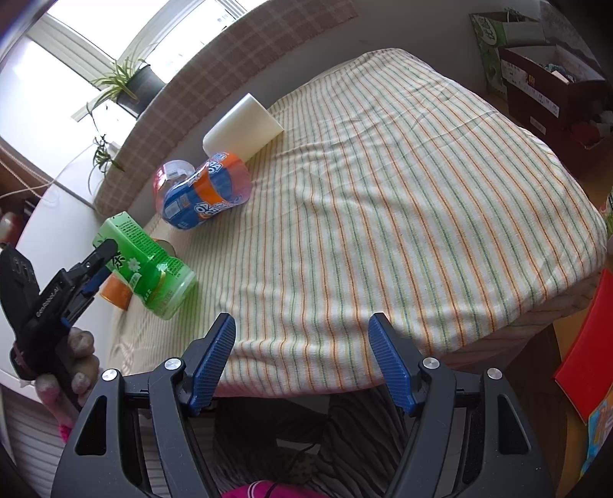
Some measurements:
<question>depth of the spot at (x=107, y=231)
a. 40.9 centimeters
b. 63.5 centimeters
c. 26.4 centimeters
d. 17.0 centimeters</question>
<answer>d</answer>
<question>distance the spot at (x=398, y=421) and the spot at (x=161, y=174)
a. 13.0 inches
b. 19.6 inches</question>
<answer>b</answer>
